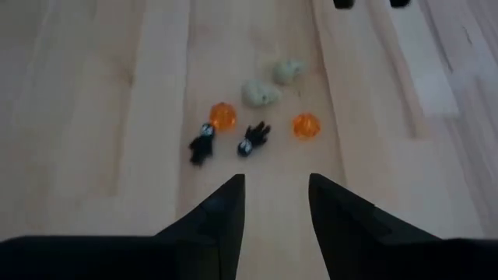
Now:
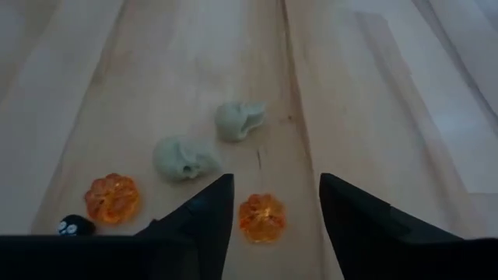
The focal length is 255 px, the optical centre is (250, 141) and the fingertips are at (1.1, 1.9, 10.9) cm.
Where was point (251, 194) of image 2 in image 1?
[299, 113]
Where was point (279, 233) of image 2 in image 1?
[316, 133]
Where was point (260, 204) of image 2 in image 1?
[304, 119]
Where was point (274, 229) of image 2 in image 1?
[313, 131]
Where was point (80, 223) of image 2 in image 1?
[212, 127]
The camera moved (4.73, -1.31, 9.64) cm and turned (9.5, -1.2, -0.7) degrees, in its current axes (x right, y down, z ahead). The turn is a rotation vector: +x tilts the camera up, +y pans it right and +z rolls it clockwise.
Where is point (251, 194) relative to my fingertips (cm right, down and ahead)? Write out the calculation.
Match in image 1: (299, 113)
Lens distortion: small
Corrected for the turn = (299, 113) rotated by (-9.5, 1.2, 0.7) degrees = (304, 156)
Shift in x = 304 - 251 = 53 px
Pixels from centre = 304 - 250 = 54 px
Depth = (focal length * move right - pixels from centre * move ahead) / shift = (255 * 4.73 - 54 * 9.64) / 53 = (1206.15 - 520.56) / 53 = 685.59 / 53 = 12.9 cm
Right of the camera = (x - centre x) * depth / focal length = (251 - 250) * 12.9 / 255 = 0.1 cm
Down from the camera = (y - centre y) * depth / focal length = (194 - 141) * 12.9 / 255 = 2.7 cm
Offset = (right, down, depth) - fingertips = (0.1, 2.7, 12.9) - (1.1, 1.9, 10.9) = (-1.0, 0.8, 2.0) cm
Between the fingers? no
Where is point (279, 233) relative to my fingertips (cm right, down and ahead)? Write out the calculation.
Match in image 1: (316, 133)
Lens distortion: small
Corrected for the turn = (316, 133) rotated by (-9.5, 1.2, 0.7) degrees = (322, 176)
Shift in y = 176 - 233 = -57 px
Pixels from centre = 176 - 141 = 35 px
Depth = (focal length * move down - pixels from centre * move ahead) / shift = (255 * (-1.31) - 35 * 9.64) / (-57) = (-334.05 - 337.4) / (-57) = -671.45 / (-57) = 11.8 cm
Right of the camera = (x - centre x) * depth / focal length = (279 - 250) * 11.8 / 255 = 1.3 cm
Down from the camera = (y - centre y) * depth / focal length = (233 - 141) * 11.8 / 255 = 4.3 cm
Offset = (right, down, depth) - fingertips = (1.3, 4.3, 11.8) - (1.1, 1.9, 10.9) = (0.2, 2.4, 0.9) cm
Between the fingers? no
